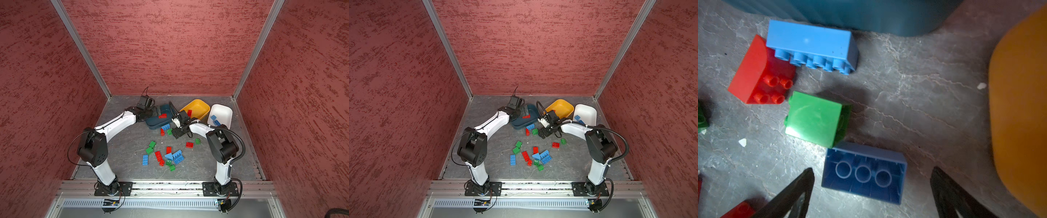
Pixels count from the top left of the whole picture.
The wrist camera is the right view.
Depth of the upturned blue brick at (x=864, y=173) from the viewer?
0.101 m
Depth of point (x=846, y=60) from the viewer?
0.091 m
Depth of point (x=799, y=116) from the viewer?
0.092 m
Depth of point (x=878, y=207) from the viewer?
0.119 m
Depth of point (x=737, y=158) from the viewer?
0.130 m
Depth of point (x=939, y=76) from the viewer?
0.112 m
